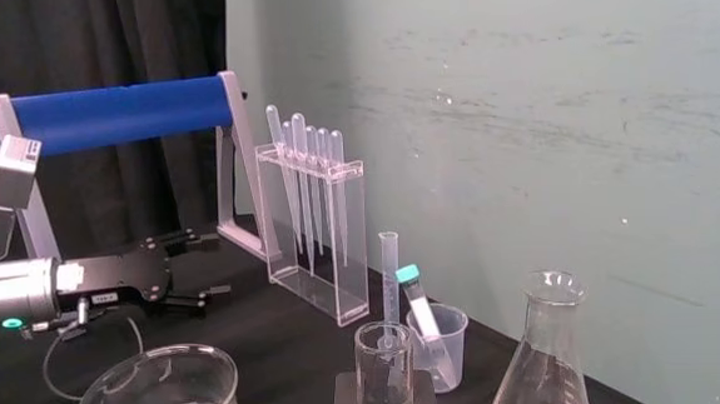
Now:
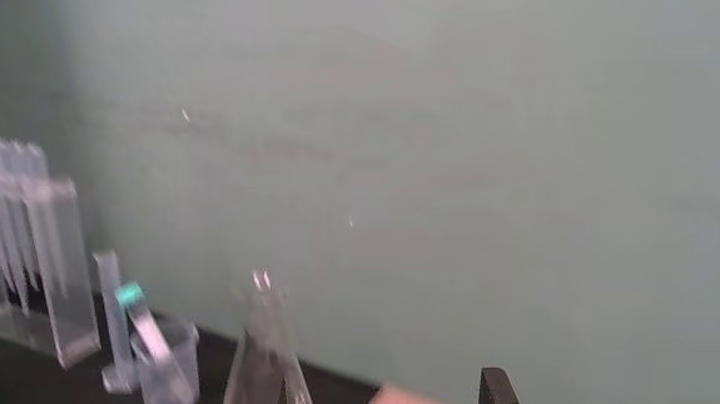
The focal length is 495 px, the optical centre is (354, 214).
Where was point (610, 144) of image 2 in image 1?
out of view
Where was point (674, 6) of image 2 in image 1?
out of view
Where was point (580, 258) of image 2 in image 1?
out of view
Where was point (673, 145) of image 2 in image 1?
out of view
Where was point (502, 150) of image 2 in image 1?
out of view
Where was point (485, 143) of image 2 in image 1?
out of view
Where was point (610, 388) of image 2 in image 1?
out of view
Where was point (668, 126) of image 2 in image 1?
out of view
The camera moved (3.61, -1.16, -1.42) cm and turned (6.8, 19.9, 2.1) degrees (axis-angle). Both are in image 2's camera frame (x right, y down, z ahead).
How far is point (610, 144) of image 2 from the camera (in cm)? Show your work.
In image 1: out of view, so can't triangulate
Depth by eye ≈ 52.7 cm
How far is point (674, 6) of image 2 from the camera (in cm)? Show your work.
In image 1: out of view, so can't triangulate
Depth by eye ≈ 47.2 cm
